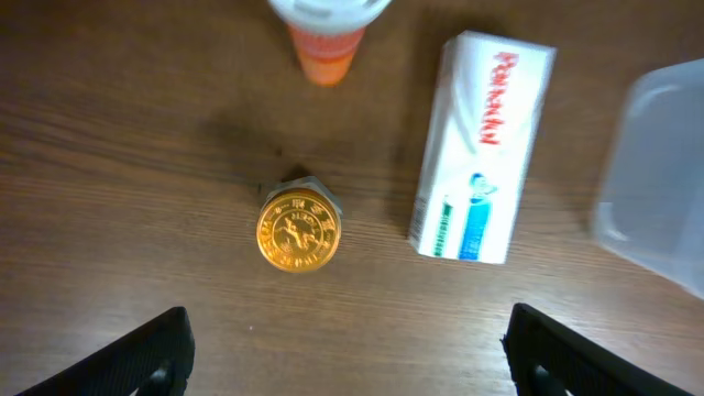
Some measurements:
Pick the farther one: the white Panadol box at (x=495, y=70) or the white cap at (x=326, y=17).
white Panadol box
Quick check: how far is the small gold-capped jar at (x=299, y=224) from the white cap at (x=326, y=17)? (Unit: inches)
4.2
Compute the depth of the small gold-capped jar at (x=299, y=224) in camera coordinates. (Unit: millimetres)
165
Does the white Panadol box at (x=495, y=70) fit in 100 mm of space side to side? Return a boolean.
true
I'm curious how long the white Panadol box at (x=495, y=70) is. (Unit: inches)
4.7
